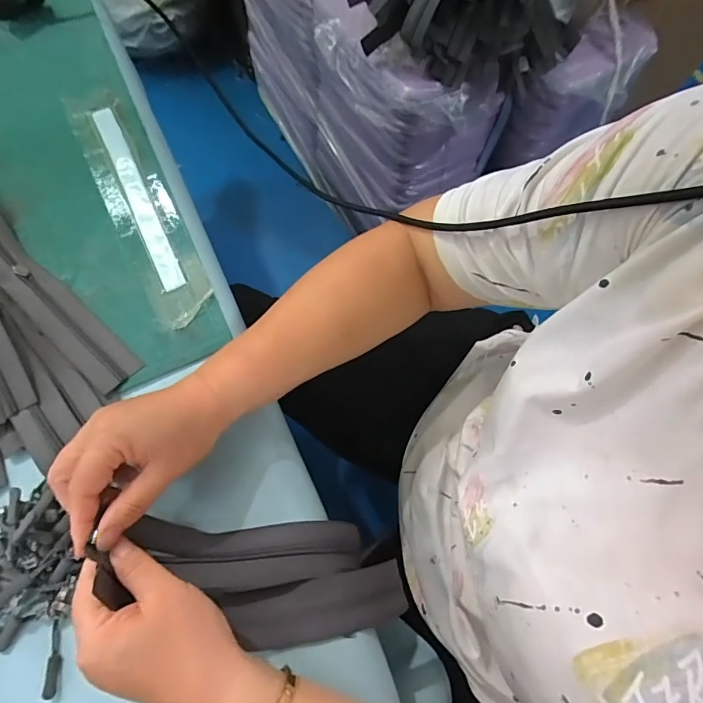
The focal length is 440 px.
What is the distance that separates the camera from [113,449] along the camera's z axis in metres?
0.278

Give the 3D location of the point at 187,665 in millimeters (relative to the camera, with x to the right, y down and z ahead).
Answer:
(-92, 176, 248)

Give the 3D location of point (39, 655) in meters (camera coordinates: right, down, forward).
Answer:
(-0.219, 0.213, 0.311)

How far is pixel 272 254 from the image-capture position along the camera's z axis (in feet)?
3.970

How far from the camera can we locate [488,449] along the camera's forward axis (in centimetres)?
30.6

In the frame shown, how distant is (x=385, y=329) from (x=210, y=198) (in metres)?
0.963

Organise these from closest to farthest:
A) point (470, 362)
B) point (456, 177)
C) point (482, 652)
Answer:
point (482, 652)
point (470, 362)
point (456, 177)

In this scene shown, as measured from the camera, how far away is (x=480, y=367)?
487mm

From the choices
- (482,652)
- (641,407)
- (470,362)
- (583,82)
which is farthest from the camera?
(583,82)

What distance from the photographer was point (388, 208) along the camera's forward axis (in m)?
1.024

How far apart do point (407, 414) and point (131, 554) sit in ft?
1.029

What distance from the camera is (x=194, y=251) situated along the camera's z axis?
1.337 ft

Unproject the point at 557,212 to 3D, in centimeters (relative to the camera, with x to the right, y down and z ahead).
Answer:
(11.8, -8.0, 25.4)

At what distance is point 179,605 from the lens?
0.876ft

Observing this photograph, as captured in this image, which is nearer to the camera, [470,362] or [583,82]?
[470,362]

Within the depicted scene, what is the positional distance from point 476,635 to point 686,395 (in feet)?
0.958

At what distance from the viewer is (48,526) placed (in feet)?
1.047

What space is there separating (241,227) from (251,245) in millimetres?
55

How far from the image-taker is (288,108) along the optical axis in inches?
46.71

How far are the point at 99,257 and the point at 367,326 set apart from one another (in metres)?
0.249

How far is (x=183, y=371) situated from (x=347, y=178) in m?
0.863

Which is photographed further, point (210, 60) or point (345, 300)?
point (210, 60)

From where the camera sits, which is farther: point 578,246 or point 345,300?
point 345,300
